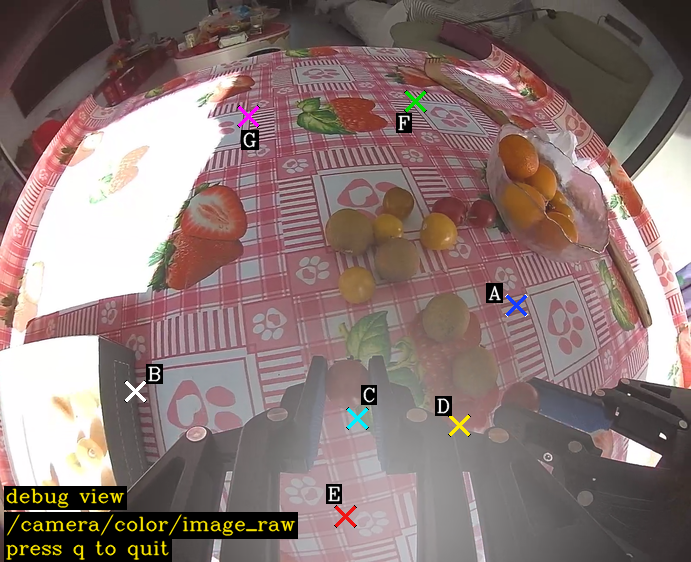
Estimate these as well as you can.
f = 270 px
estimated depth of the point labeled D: 13 centimetres.
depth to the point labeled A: 15 centimetres.
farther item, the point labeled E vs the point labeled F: The point labeled F.
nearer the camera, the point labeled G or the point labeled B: The point labeled B.
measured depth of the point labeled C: 13 centimetres.
